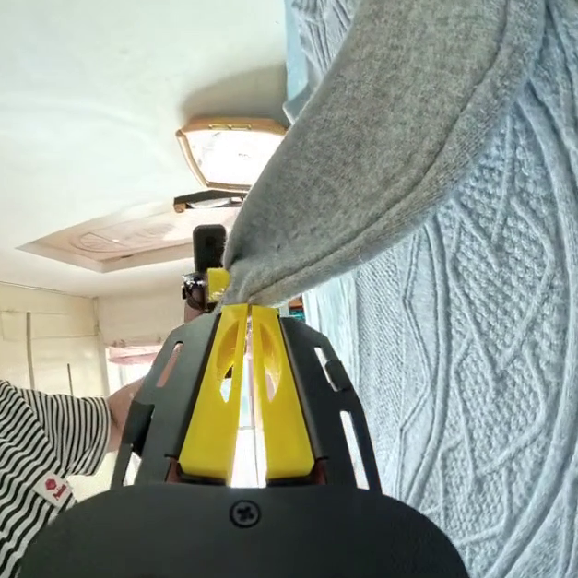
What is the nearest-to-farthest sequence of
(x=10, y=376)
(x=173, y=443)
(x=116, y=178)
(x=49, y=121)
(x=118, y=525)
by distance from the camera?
(x=118, y=525) → (x=173, y=443) → (x=49, y=121) → (x=116, y=178) → (x=10, y=376)

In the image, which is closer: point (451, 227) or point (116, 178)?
point (451, 227)

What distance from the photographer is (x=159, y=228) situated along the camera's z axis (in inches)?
59.37

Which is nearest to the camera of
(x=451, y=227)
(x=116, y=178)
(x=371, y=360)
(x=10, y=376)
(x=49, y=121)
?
(x=451, y=227)

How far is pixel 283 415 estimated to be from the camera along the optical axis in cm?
7.0

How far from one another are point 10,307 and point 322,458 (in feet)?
8.899

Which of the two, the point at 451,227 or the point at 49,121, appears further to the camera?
the point at 49,121

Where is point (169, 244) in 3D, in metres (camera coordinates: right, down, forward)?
(-0.922, -0.362, 1.870)

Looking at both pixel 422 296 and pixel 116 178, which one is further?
pixel 116 178

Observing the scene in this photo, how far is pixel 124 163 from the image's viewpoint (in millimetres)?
746

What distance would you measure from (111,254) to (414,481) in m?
2.262

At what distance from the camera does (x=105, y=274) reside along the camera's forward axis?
194.1 centimetres

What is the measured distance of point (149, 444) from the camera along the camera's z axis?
2.11 inches

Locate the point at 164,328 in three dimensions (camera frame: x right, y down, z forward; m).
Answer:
(-1.539, 0.482, 2.943)

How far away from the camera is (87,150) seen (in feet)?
2.024

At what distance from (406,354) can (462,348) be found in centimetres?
7.3

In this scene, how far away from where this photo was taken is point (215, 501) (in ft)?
0.133

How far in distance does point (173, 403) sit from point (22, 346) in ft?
9.099

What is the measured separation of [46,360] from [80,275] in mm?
1035

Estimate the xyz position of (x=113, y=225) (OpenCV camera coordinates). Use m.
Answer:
(-1.024, -0.407, 1.295)

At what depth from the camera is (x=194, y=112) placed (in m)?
0.602

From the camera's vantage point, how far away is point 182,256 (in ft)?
6.469

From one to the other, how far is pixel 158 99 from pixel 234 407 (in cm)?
76.3
